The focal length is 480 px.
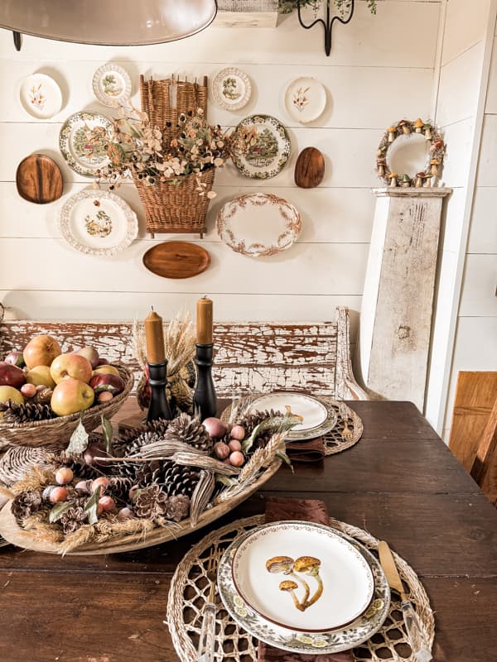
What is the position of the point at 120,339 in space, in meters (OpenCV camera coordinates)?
(-0.55, 0.04, 2.08)

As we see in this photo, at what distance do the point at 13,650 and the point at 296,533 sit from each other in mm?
435

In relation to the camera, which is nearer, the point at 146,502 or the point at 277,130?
the point at 146,502

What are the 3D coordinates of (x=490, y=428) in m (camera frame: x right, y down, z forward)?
(0.59, 0.24, 1.17)

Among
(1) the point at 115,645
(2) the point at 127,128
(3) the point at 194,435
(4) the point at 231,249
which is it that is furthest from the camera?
(4) the point at 231,249

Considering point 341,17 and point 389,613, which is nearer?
point 389,613

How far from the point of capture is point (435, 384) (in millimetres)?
1938

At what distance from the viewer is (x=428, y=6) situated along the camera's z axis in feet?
6.28

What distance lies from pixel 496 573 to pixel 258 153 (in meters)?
1.72

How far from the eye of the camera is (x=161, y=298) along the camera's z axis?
2.17m

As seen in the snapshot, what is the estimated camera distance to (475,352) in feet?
6.08

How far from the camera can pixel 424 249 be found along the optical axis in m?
1.88

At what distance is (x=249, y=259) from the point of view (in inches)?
83.7

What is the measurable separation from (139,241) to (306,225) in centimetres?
73

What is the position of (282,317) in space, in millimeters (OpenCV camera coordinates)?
(156, -62, 2193)

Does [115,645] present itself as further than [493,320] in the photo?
No

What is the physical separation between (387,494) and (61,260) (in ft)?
5.62

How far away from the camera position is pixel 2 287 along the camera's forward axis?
7.06 ft

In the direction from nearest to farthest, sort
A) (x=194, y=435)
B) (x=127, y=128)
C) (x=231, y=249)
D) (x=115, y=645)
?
1. (x=115, y=645)
2. (x=194, y=435)
3. (x=127, y=128)
4. (x=231, y=249)

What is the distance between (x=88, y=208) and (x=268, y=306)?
34.9 inches

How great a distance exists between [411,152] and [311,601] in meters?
1.86

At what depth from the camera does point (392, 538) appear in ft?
2.78

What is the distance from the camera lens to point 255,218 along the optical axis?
2.06 metres
